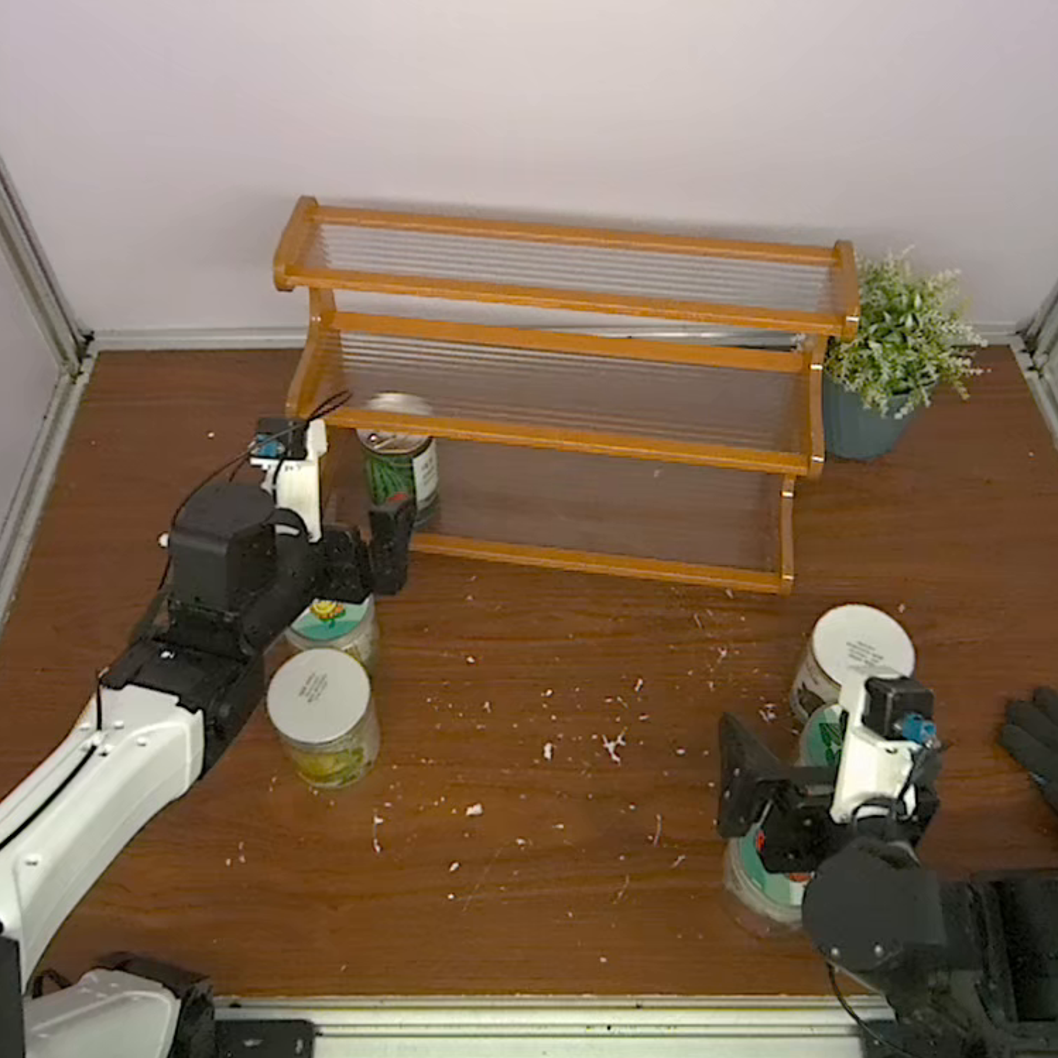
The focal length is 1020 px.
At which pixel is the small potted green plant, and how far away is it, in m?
(914, 346), 0.981 m
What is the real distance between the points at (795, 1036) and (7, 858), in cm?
61.1
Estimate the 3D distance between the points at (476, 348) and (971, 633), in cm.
55.2
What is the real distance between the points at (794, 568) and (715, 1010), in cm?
38.6
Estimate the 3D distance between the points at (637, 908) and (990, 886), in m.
0.35
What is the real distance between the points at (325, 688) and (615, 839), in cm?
27.5
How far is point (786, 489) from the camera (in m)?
1.03
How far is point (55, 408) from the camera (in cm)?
124.6
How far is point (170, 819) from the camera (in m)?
0.87
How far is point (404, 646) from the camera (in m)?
0.97
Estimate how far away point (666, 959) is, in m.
0.80
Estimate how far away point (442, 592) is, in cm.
102.1
